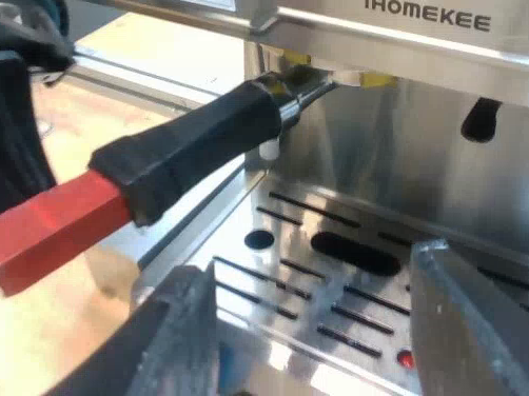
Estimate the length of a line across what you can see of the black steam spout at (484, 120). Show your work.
True size ≈ 1.2 cm
Edges: (467, 116), (495, 123)
Apparent size = √((495 - 467)² + (123 - 116)²) = 29 px
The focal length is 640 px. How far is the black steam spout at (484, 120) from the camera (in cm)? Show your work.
Depth = focal length × true size / apparent size = 640 × 1.2 / 29 = 26.5 cm
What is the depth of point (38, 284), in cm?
44.1
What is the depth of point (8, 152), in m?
0.232
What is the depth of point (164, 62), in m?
0.656
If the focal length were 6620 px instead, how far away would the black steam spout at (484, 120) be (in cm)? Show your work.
Depth = focal length × true size / apparent size = 6620 × 1.2 / 29 = 273.9 cm
